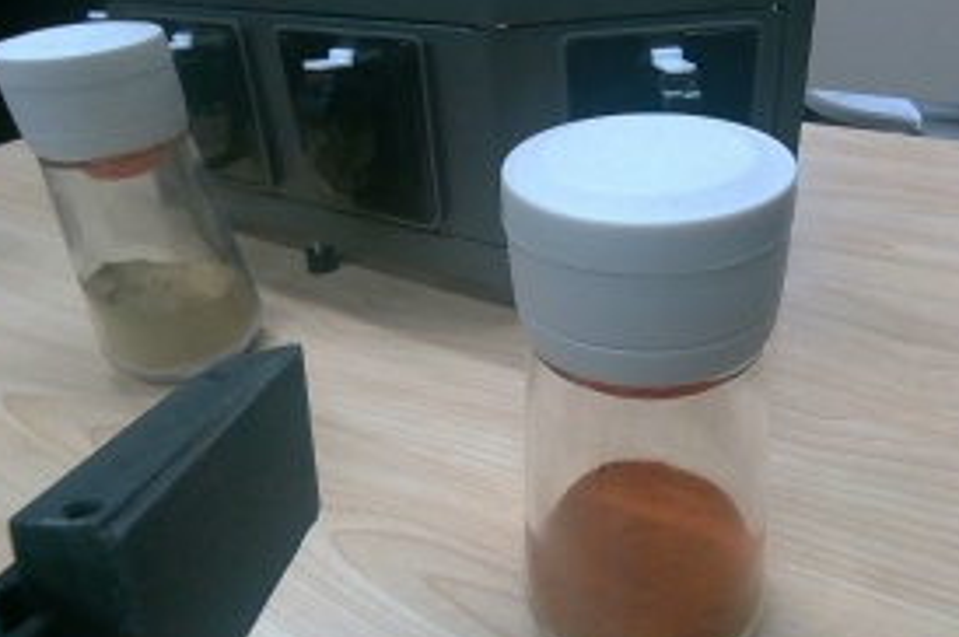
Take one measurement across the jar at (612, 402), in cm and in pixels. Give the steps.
True size ≈ 4.8 cm
Edge pixels: (530, 402), (764, 402)
Size in pixels = 764 - 530 = 234 px
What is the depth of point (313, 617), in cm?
20.9
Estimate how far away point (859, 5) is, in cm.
139.7
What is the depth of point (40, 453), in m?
0.278
